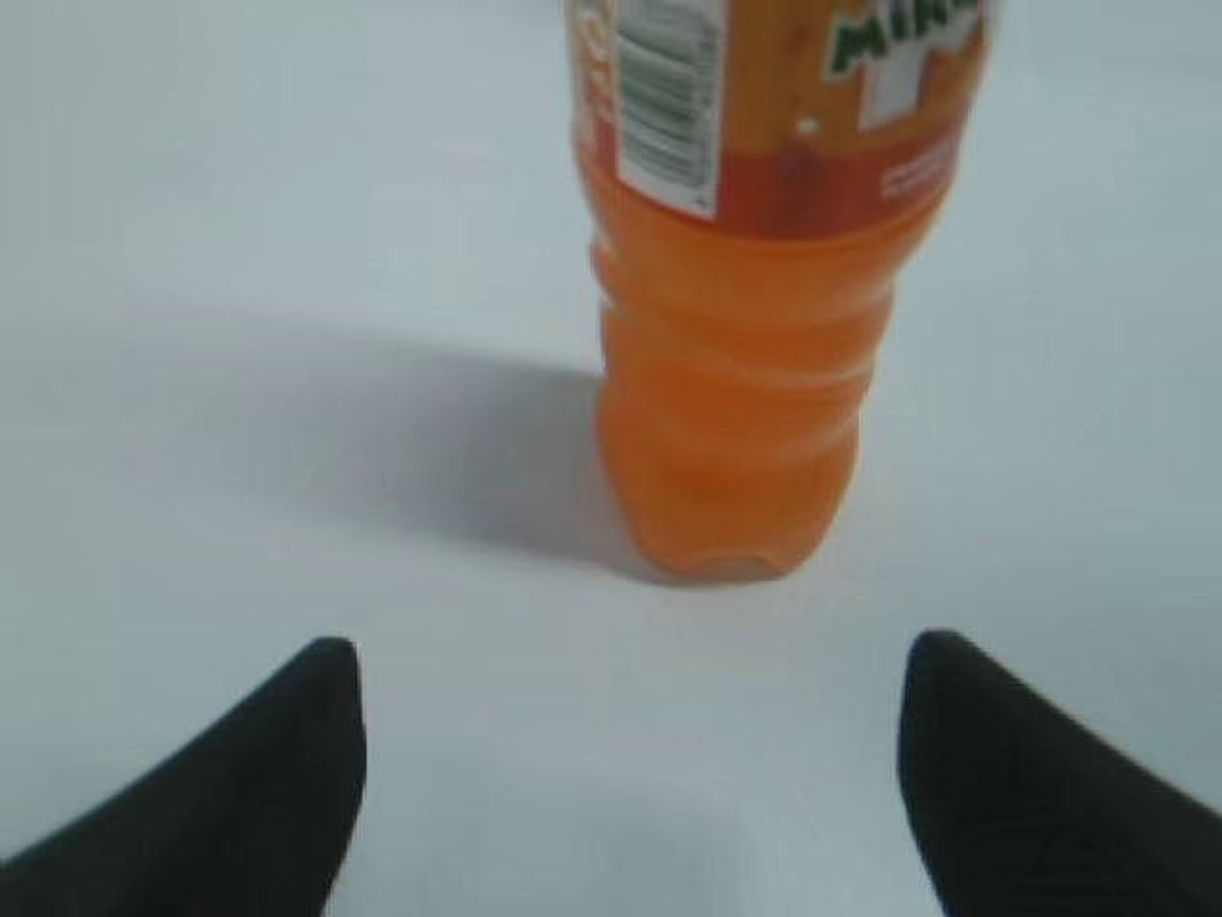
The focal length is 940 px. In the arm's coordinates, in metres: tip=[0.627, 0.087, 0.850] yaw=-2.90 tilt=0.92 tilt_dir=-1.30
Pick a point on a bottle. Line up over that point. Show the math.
Bottle: pixel (749, 358)
Spot straight below the gripper: (640, 811)
Error right in the picture: about 0.021 m
Error up in the picture: about 0.065 m
Picture right, in the arm's axes = (cos(yaw), sin(yaw)) = (cos(-2.90), sin(-2.90)) = (-0.971, -0.239)
Picture up, in the arm's axes = (-sin(yaw), cos(yaw)) = (0.239, -0.971)
Move = error right * picture right + error up * picture up = 0.021 * (-0.971, -0.239) + 0.065 * (0.239, -0.971) = (-0.005, -0.068) m
New position = tip + move = (0.627, 0.087) + (-0.005, -0.068) = (0.622, 0.019) m
Length of the move = sqrt((-0.005)^2 + (-0.068)^2) = 0.068 m
Already lined up (within 0.02 m)? 0.068 >= 0.02, so no
